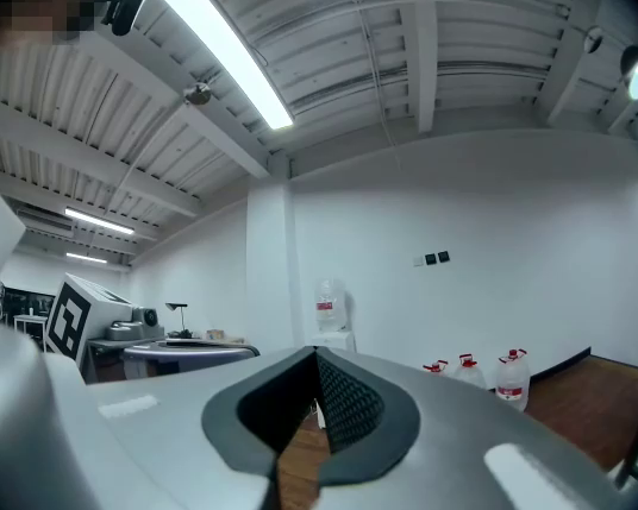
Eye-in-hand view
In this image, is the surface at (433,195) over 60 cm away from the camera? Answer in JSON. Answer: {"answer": true}
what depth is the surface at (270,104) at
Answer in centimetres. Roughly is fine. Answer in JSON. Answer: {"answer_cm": 96}
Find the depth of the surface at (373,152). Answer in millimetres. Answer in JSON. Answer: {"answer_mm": 1752}
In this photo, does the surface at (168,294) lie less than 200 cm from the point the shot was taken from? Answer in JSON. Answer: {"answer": false}
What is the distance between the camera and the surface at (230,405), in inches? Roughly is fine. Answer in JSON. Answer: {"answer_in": 2}
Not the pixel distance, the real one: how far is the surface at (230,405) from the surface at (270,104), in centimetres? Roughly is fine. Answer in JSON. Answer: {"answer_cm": 142}
